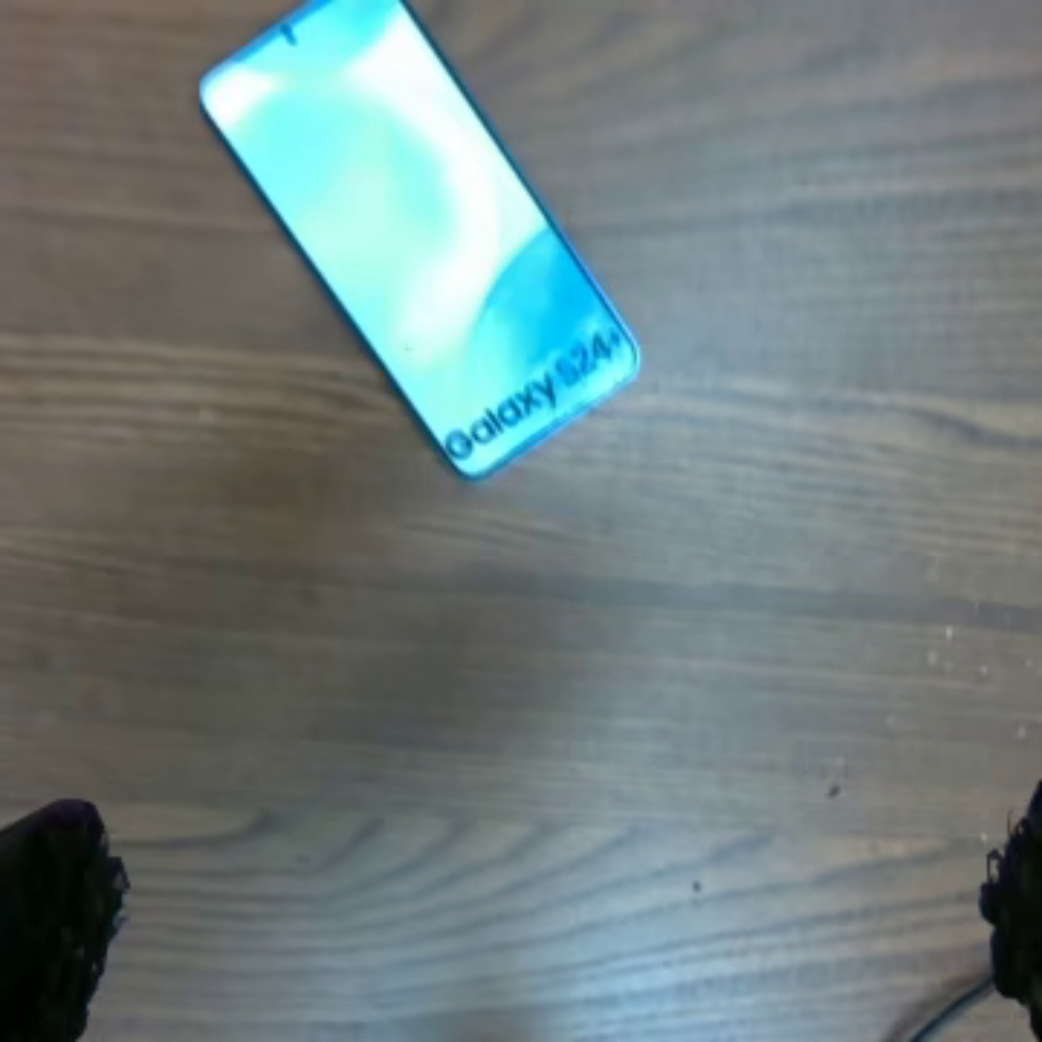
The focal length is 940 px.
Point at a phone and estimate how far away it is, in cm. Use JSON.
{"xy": [369, 149], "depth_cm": 30.6}
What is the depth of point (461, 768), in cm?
33.7
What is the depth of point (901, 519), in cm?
33.7
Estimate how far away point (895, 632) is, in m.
0.34
